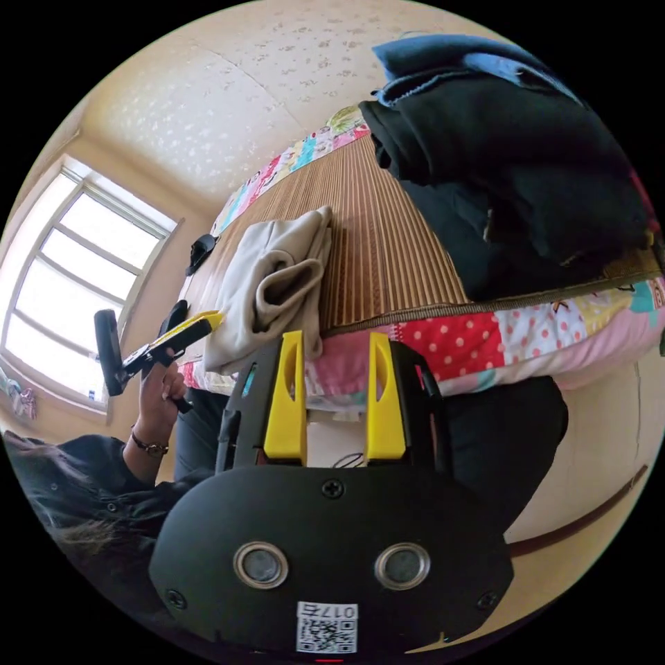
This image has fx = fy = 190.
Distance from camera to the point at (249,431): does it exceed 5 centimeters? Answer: yes
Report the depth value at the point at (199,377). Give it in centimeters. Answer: Roughly 42.6 centimeters from the viewpoint.
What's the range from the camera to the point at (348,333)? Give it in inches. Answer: I'd say 8.8 inches.
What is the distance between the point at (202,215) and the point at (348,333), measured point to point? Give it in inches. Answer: Around 81.2 inches, point to point.
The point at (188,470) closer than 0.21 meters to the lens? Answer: no
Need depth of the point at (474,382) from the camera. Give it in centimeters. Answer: I'd say 16.1 centimeters.
